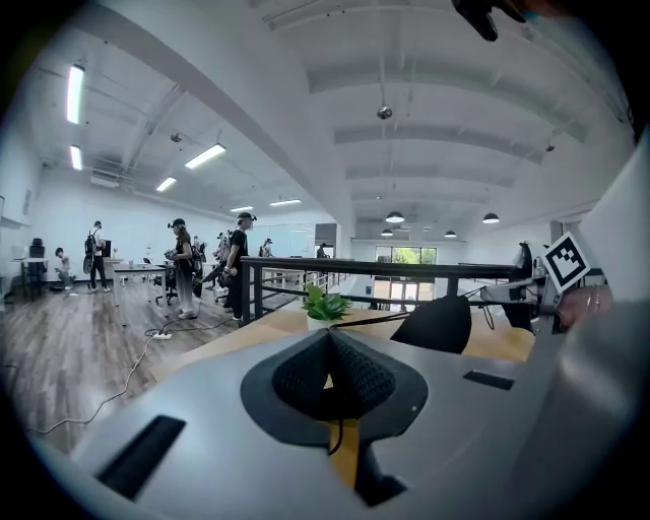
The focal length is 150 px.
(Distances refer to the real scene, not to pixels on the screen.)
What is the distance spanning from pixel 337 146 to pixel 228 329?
431.5 cm

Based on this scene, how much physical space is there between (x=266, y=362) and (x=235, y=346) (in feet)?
1.567

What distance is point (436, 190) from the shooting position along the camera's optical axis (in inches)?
166.53

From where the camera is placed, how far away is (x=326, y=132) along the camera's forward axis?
269.1 centimetres

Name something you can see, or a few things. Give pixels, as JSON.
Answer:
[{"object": "bag", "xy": [439, 325]}, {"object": "string", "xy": [366, 321]}]

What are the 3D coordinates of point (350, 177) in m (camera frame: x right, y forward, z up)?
(0.764, 4.326, 2.393)

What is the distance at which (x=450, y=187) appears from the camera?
3.918 meters

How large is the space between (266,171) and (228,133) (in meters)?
1.521

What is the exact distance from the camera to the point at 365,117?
7.843ft

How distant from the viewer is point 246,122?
100.8 cm

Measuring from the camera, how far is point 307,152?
6.710 feet

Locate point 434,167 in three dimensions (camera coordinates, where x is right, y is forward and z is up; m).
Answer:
(3.059, 3.437, 2.512)

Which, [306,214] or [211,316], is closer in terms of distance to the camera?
[211,316]

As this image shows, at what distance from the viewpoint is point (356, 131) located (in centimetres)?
280.0

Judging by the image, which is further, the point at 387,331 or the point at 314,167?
the point at 314,167

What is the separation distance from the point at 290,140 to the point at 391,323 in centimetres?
209.7

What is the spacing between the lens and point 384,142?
298.4cm

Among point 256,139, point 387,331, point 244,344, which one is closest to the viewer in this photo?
point 244,344
